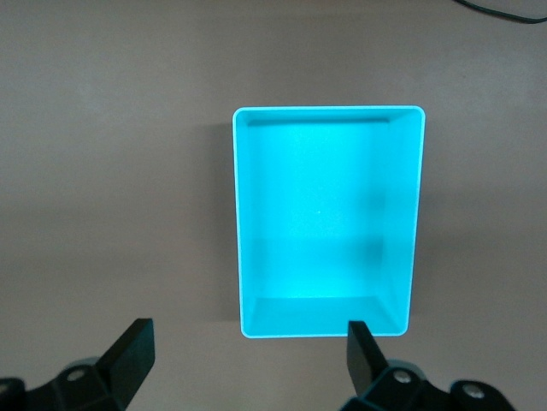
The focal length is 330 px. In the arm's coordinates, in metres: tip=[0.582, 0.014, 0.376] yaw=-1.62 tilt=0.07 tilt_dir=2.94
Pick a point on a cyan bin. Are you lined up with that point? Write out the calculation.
Cyan bin: at (327, 221)
Where the gripper would land: (268, 204)
Offset right in the picture ≈ 0.091 m
Offset up in the picture ≈ -0.030 m
Picture right, in the arm's axes = (cos(yaw), sin(yaw)) = (cos(-1.62), sin(-1.62)) = (-0.049, -0.999)
Picture up, in the arm's axes = (-sin(yaw), cos(yaw)) = (0.999, -0.049)
Move = offset right · picture right + offset up · picture up = 0.091 · (-0.049, -0.999) + (-0.030) · (0.999, -0.049) = (-0.034, -0.089) m
New position = tip + move = (0.582, 0.014) + (-0.034, -0.089) = (0.548, -0.075) m
Distance to move = √((-0.034)² + (-0.089)²) = 0.095 m
Lined up (within 0.02 m)? 0.095 ≥ 0.02, so no
